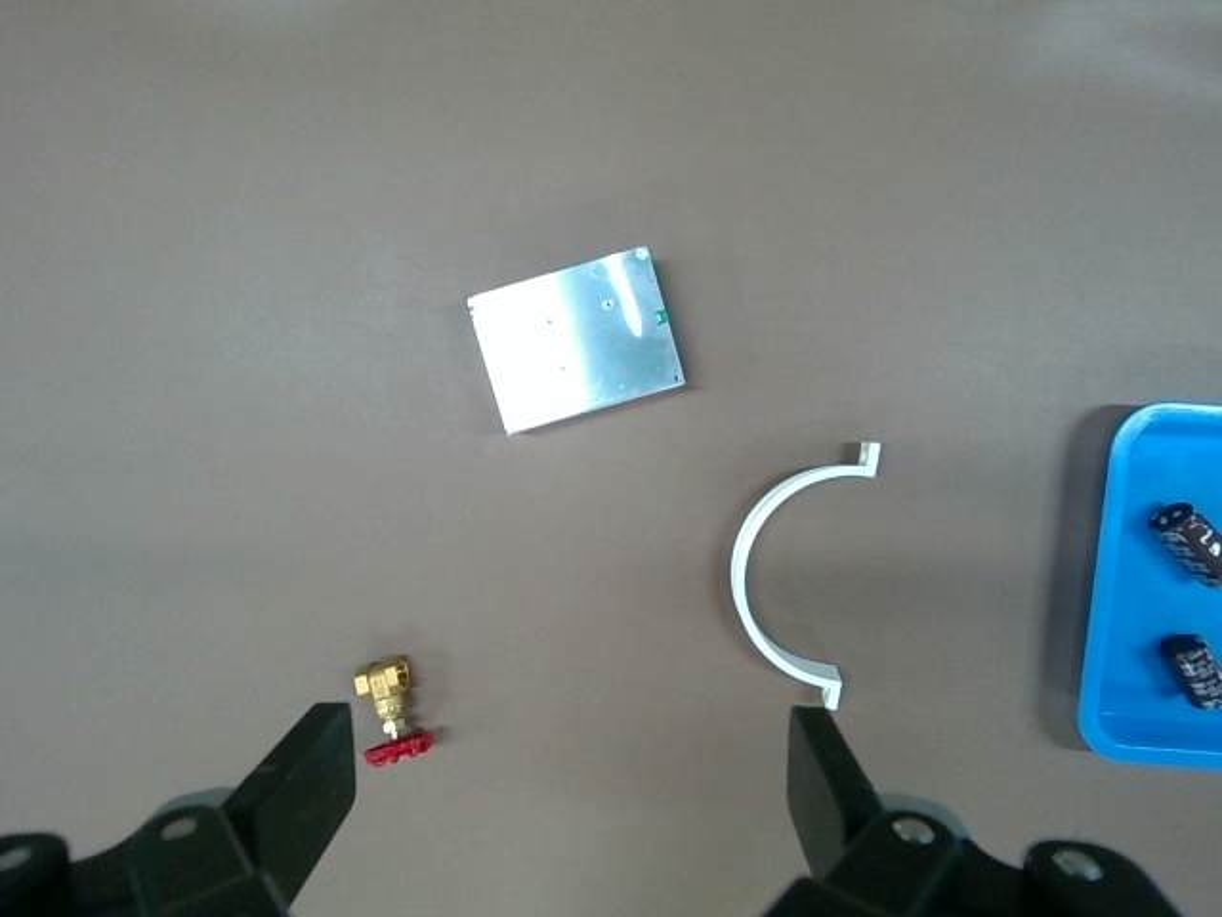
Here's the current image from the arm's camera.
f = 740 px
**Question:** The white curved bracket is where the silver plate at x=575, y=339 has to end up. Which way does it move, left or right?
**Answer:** Right

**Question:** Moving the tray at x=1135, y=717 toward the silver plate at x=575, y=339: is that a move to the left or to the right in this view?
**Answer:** Left

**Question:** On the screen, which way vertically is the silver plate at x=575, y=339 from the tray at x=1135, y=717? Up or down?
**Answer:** Up

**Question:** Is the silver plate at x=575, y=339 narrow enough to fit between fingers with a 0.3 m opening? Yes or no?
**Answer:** Yes

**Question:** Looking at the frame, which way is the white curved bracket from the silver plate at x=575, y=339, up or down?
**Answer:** Down

